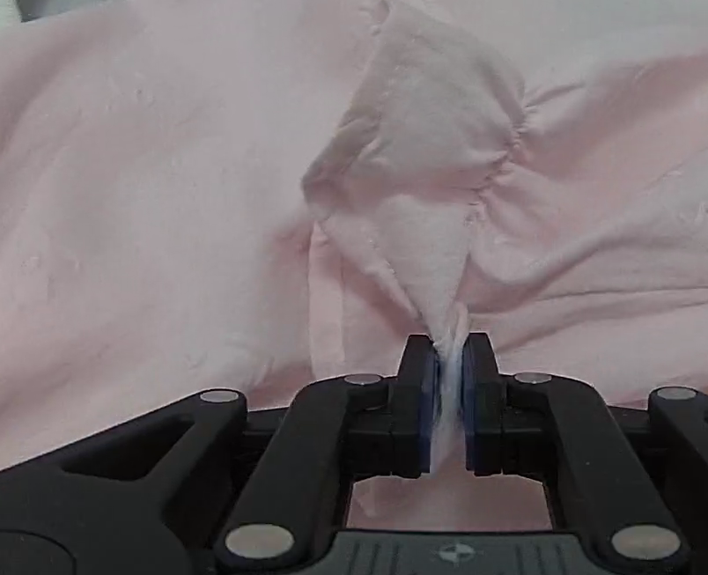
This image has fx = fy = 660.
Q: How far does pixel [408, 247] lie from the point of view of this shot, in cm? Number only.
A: 16.9
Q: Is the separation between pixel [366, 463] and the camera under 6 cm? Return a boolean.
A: False
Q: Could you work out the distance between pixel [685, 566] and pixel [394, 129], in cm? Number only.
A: 13.3
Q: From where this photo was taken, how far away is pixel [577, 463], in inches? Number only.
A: 3.0
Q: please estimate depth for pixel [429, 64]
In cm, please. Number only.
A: 16.7
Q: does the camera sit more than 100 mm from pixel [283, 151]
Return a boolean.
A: True
